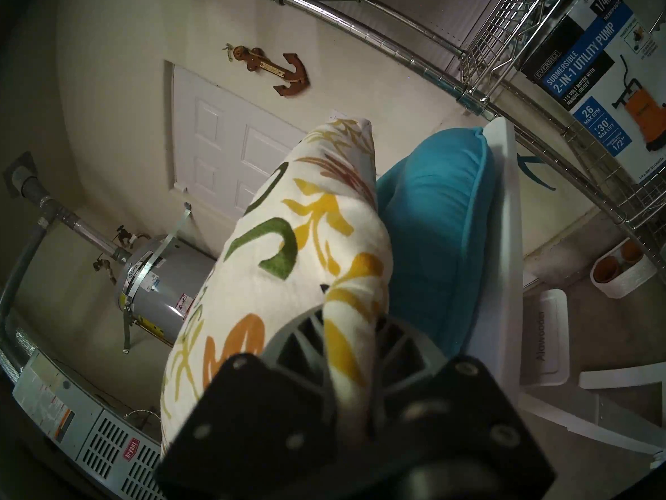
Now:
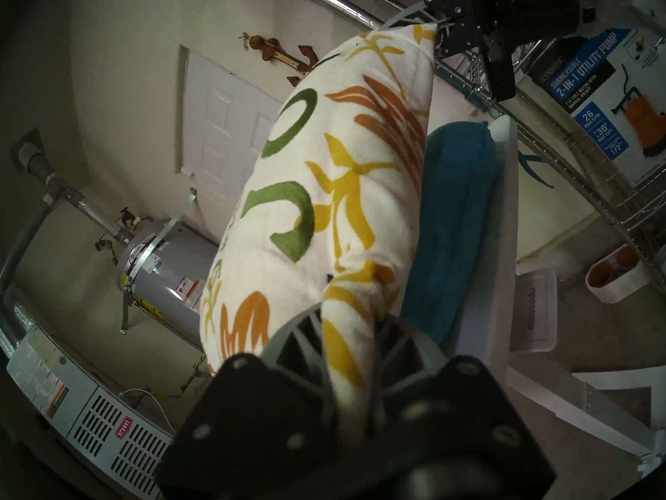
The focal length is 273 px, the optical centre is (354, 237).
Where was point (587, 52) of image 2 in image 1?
[584, 44]
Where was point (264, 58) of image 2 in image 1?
[250, 68]
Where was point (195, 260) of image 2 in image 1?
[193, 275]
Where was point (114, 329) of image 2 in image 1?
[116, 349]
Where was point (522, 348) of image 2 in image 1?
[535, 382]
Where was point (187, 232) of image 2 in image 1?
[184, 247]
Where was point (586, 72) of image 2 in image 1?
[584, 65]
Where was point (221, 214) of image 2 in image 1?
[217, 227]
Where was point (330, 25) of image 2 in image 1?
[315, 33]
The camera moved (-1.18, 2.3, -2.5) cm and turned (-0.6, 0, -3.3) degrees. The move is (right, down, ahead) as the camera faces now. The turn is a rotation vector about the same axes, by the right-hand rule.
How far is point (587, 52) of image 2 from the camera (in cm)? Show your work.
Match in image 1: (584, 44)
Lens distortion: too large to triangulate
Depth ≈ 33.4 cm
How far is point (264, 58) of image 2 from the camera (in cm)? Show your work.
Match in image 1: (250, 68)
Lens distortion: too large to triangulate
Depth ≈ 96.1 cm
